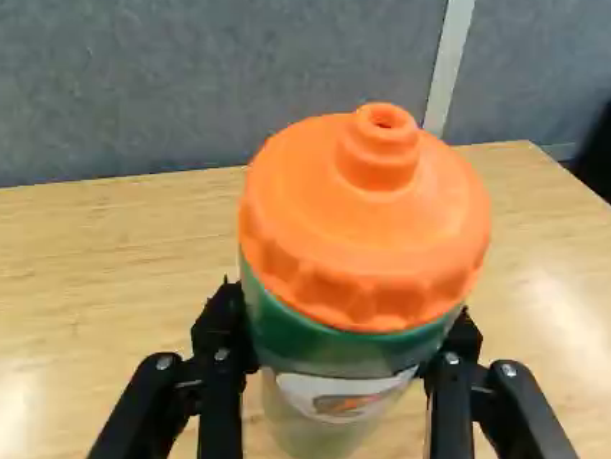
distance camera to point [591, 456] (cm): 24.3
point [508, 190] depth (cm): 47.1
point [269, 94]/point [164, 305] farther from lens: point [269, 94]
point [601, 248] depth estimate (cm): 38.7
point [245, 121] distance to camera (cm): 51.6
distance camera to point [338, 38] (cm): 45.2
